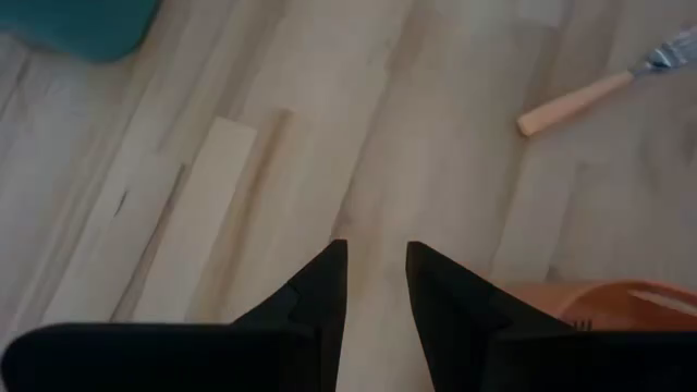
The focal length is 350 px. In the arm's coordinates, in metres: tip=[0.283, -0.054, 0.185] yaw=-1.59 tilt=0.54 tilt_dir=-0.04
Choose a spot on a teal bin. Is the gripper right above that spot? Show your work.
Teal bin: pixel (93, 28)
Spot straight below the gripper: (360, 266)
Offset right in the picture ≈ -0.211 m
Offset up in the picture ≈ 0.181 m
Picture right, in the arm's axes = (cos(yaw), sin(yaw)) = (cos(-1.59), sin(-1.59)) = (-0.019, -1.000)
Picture up, in the arm's axes = (-sin(yaw), cos(yaw)) = (1.000, -0.019)
Move = offset right * picture right + offset up * picture up = -0.211 * (-0.019, -1.000) + 0.181 * (1.000, -0.019) = (0.185, 0.208) m
Target = tip + move = (0.283, -0.054) + (0.185, 0.208) = (0.468, 0.154) m
Distance to move = sqrt(0.185^2 + 0.208^2) = 0.278 m
Lined up (within 0.02 m)? 0.278 >= 0.02, so no
